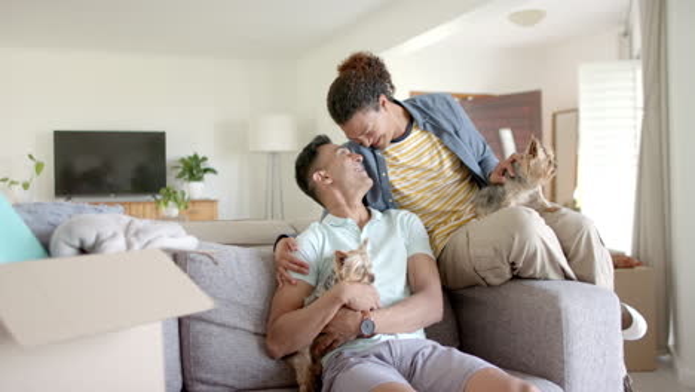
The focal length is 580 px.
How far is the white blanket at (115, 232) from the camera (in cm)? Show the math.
Edge pixels: (48, 246), (198, 239)
Actual size ≈ 31.7 cm
Size in pixels = √((198 - 48)² + (246 - 239)²) = 150 px
Depth = focal length × actual size / size in pixels = 580 × 31.7 / 150 = 122.6 cm
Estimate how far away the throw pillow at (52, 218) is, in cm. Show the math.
Edge pixels: (20, 216), (123, 210)
Actual size ≈ 26.9 cm
Size in pixels = √((123 - 20)² + (216 - 210)²) = 103 px
Depth = focal length × actual size / size in pixels = 580 × 26.9 / 103 = 151.5 cm
